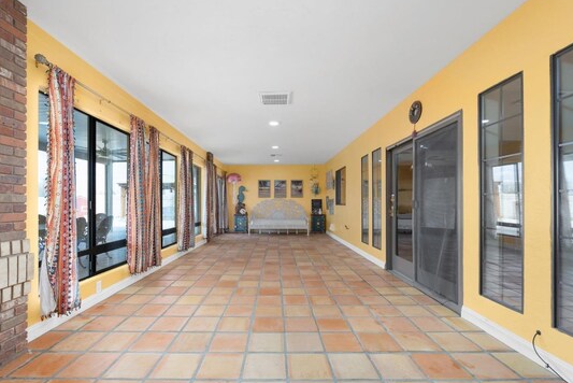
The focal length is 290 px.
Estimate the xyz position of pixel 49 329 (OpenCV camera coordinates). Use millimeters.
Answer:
(-2136, 1247, 2495)

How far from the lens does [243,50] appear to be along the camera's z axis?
2.88m

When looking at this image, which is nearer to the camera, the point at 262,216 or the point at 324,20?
the point at 324,20

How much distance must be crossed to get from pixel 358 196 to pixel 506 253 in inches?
168

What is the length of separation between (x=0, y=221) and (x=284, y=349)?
7.44 feet

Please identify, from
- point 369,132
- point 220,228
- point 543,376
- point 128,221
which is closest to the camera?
point 543,376

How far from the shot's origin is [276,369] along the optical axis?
197 centimetres

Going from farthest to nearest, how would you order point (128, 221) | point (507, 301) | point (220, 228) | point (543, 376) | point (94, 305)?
point (220, 228) → point (128, 221) → point (94, 305) → point (507, 301) → point (543, 376)

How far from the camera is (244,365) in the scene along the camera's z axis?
201cm

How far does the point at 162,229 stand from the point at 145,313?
267 centimetres

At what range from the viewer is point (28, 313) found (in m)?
2.29

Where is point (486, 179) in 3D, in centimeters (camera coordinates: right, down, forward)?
(182, -11, 276)

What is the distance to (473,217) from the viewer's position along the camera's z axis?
2.86 meters

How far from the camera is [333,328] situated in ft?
8.65

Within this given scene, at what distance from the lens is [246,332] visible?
2.52 meters

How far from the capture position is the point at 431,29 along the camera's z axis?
8.63 feet

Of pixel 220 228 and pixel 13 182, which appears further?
pixel 220 228

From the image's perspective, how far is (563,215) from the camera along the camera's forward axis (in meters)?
2.02

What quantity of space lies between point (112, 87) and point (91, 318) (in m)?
2.69

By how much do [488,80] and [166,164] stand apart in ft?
17.5

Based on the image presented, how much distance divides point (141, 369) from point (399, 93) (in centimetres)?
422

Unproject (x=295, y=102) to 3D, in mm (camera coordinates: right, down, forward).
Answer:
(115, -1313, 4425)

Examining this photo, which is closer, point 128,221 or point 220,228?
point 128,221
